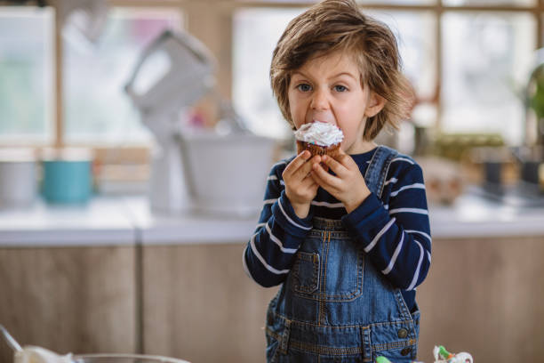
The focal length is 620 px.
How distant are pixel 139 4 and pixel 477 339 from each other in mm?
2814

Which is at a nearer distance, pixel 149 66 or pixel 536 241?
pixel 536 241

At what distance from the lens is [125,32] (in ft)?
12.4

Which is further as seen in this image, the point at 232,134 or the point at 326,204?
the point at 232,134

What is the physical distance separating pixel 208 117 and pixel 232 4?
0.68m

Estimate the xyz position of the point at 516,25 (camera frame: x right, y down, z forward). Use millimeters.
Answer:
(1570, -1004, 3990)

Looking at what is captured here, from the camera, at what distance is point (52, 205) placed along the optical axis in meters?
1.83

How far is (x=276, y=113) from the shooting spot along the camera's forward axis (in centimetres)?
396

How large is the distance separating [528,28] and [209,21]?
6.61 feet

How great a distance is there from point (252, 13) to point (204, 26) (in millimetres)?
329

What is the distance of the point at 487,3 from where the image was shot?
391cm

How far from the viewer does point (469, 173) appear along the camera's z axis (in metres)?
2.64

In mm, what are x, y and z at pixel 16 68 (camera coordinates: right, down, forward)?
(-1539, -677, 3734)

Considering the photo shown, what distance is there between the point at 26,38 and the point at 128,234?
8.71 feet

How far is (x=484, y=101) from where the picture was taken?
4.05 m

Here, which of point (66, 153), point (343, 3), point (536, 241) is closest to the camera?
point (343, 3)

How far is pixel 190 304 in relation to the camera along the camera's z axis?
1.54 meters

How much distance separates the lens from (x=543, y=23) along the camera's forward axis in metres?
3.91

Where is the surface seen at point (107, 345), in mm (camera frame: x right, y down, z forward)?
(-404, 402, 1521)

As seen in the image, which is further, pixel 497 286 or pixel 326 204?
pixel 497 286

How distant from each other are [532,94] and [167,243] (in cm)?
209

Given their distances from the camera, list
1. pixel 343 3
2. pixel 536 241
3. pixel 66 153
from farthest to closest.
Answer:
pixel 66 153 > pixel 536 241 > pixel 343 3

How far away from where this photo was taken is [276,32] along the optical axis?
3.88 m
